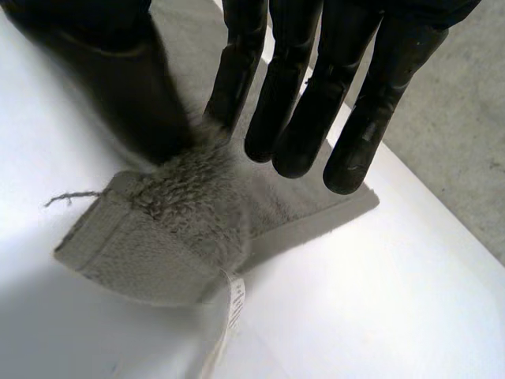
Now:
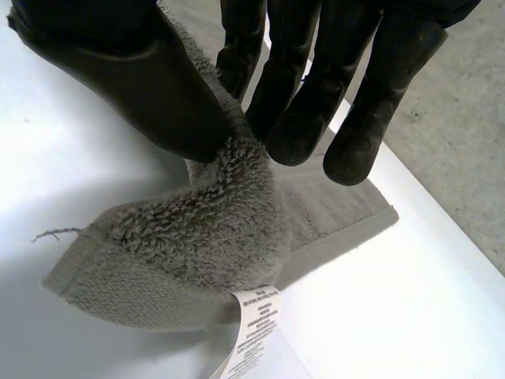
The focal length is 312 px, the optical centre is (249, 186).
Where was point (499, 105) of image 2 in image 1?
[479, 83]
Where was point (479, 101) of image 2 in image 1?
[459, 80]
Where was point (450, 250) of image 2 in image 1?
[437, 231]
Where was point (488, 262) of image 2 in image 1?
[475, 240]
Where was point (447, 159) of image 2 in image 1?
[431, 140]
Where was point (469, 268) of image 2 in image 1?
[456, 248]
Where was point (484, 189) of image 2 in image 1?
[468, 169]
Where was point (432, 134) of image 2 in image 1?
[415, 116]
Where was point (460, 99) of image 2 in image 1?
[441, 80]
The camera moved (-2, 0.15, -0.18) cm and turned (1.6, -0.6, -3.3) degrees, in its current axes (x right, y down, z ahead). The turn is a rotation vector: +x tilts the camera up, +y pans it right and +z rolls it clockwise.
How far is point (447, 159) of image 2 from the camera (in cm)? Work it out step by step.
In image 1: (431, 140)
Lens distortion: small
Without the rotation = (431, 140) rotated by (-1.6, 0.6, 3.3) degrees = (437, 159)
Shift in x = 437 - 447 = -10 px
Pixels from centre = 437 - 249 = 188 px
Depth = (focal length * move right - pixels from centre * move ahead) / shift = (312 * (-2) - 188 * (-0.18)) / (-10) = (-624 - (-33.84)) / (-10) = -590.16 / (-10) = 59.0 cm
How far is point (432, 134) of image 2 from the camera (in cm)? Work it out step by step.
In image 1: (415, 116)
Lens distortion: small
Without the rotation = (415, 116) rotated by (-1.6, 0.6, 3.3) degrees = (422, 134)
Shift in x = 422 - 432 = -10 px
Pixels from centre = 422 - 249 = 173 px
Depth = (focal length * move right - pixels from centre * move ahead) / shift = (312 * (-2) - 173 * (-0.18)) / (-10) = (-624 - (-31.14)) / (-10) = -592.86 / (-10) = 59.3 cm
